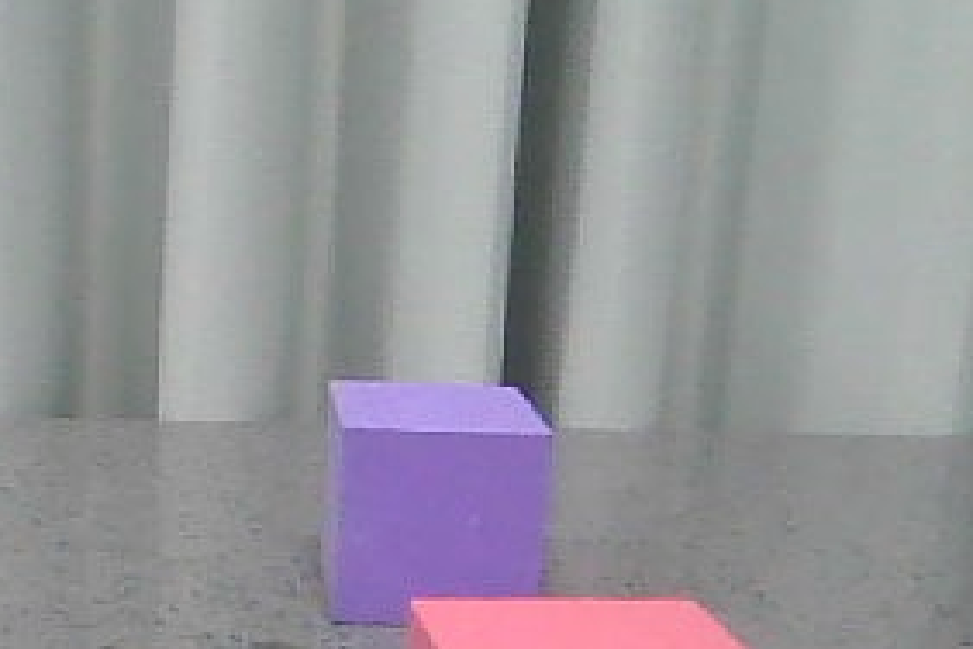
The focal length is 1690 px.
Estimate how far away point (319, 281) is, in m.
0.741
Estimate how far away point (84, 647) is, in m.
0.473
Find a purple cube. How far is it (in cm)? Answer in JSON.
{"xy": [436, 467], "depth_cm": 48.4}
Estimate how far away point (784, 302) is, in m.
0.758
